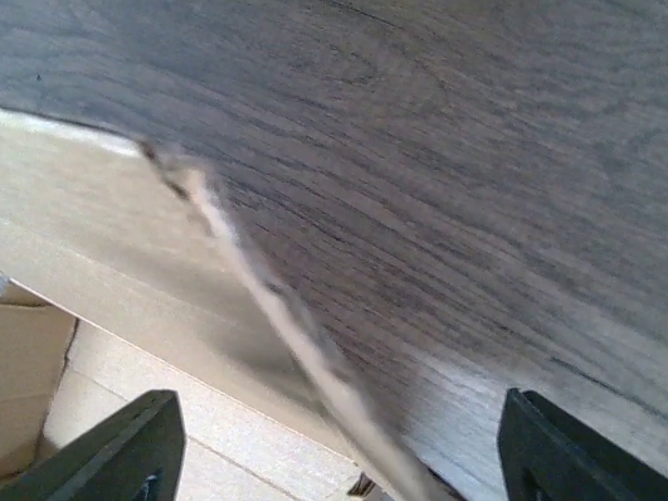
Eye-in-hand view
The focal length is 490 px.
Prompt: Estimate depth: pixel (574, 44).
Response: 193 millimetres

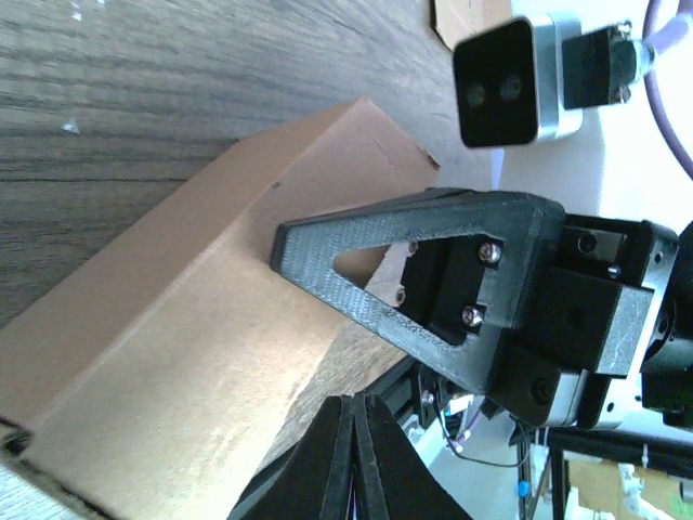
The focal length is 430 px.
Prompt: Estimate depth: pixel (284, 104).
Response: 283 millimetres

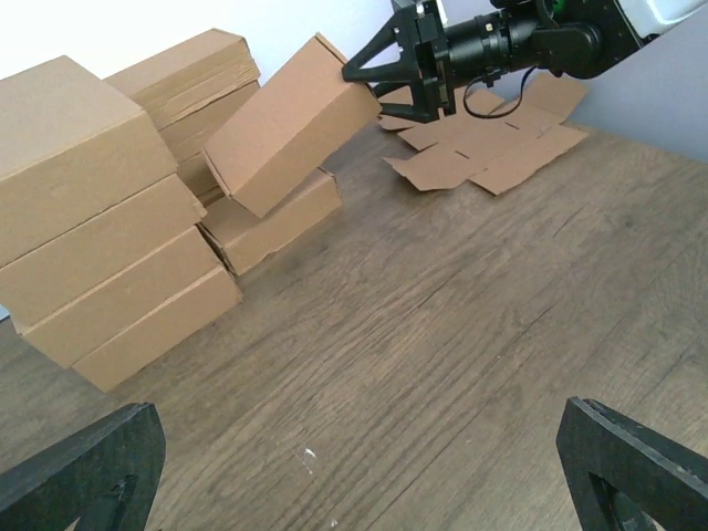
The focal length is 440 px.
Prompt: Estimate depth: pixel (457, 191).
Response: 606 millimetres

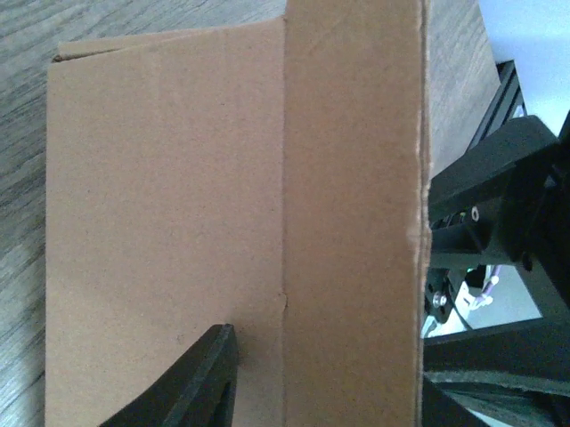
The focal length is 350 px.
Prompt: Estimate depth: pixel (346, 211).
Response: 72 millimetres

